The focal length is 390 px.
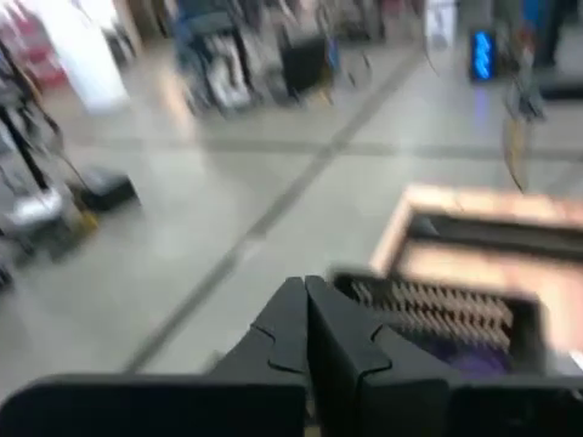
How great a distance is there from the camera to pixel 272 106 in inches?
177.04

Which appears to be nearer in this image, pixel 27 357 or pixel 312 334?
pixel 312 334

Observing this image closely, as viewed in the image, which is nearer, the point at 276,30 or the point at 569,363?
the point at 569,363

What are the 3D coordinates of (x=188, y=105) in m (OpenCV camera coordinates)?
(-1.307, -1.441, 4.937)

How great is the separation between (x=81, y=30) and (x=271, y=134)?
2979 mm

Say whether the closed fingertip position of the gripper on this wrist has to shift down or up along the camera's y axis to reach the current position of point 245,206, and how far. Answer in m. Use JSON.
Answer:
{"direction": "up", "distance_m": 0.096}

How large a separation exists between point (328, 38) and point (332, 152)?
198.4cm

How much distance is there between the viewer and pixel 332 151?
3135mm

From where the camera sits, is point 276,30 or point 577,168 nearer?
point 577,168

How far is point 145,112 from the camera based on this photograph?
16.816ft

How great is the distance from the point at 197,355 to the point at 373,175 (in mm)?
1668

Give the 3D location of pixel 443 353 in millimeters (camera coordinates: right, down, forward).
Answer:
(112, 100, 295)

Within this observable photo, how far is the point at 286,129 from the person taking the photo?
3746mm

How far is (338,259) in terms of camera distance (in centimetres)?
198.7

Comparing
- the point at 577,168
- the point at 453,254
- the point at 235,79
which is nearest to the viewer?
the point at 453,254

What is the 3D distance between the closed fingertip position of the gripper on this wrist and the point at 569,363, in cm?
28.3

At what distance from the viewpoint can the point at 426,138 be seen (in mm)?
3015

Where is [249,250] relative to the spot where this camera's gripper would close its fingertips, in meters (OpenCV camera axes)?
(-0.239, 0.159, 2.069)

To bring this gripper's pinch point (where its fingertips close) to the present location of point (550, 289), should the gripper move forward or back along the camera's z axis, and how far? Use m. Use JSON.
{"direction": "forward", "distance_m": 0.420}

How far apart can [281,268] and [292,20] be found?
388.4 cm

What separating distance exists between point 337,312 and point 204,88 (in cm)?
477.6

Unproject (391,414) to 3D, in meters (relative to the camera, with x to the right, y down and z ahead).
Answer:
(0.013, 0.025, 0.051)

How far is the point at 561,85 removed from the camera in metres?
0.800

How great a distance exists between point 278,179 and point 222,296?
4.008ft

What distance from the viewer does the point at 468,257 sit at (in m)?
0.608

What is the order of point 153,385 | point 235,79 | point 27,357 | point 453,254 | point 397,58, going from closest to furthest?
1. point 153,385
2. point 453,254
3. point 27,357
4. point 235,79
5. point 397,58

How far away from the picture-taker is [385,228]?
2.134 meters
